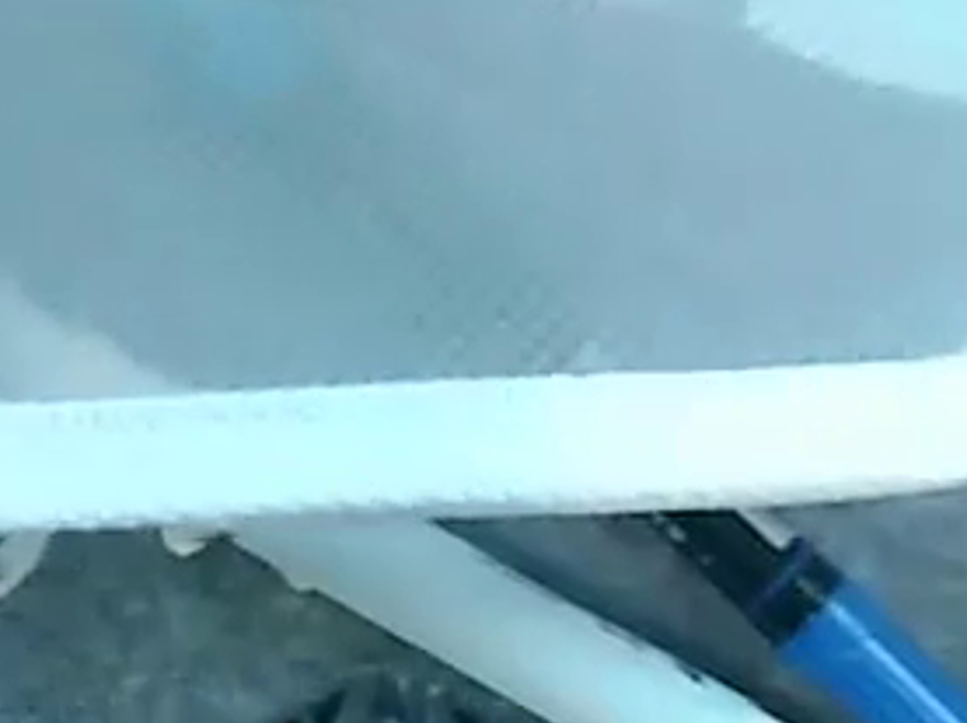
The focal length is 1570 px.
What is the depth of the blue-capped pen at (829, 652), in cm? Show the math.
Real size ≈ 1.1 cm
Endpoints: (800, 684), (873, 604)
Size in pixels = √((873 - 800)² + (684 - 604)²) = 108 px
Depth = focal length × real size / size in pixels = 1570 × 1.1 / 108 = 16.0 cm
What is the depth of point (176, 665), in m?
0.172
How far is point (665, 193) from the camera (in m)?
0.165
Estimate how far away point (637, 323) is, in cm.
16.5
